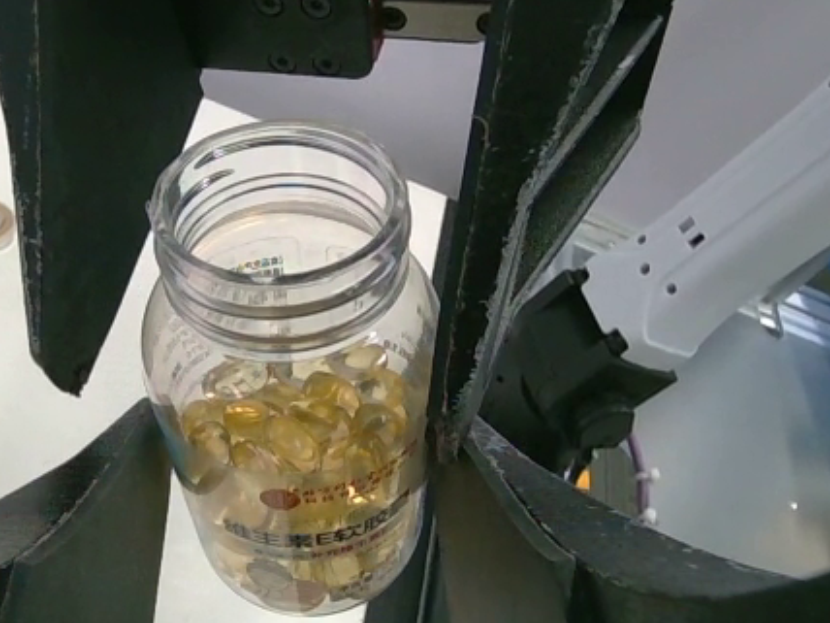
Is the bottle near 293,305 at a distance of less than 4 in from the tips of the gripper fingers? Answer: yes
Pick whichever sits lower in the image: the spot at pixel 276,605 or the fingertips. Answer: the spot at pixel 276,605
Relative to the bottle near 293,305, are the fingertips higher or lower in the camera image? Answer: lower
